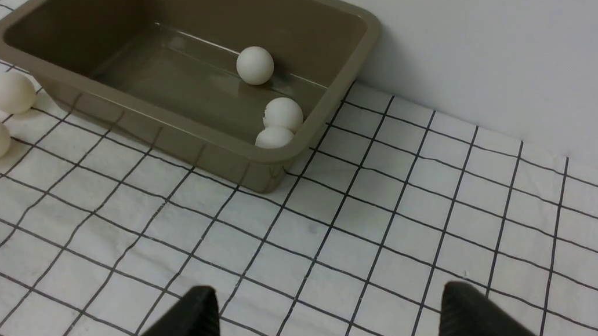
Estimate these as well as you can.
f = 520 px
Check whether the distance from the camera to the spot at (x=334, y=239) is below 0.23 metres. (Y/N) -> N
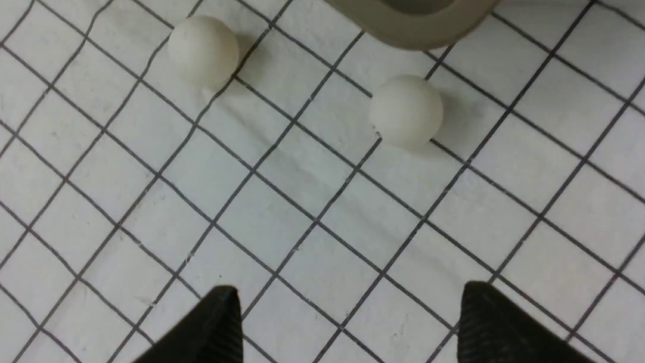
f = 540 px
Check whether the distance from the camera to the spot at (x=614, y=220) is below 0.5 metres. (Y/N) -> Y
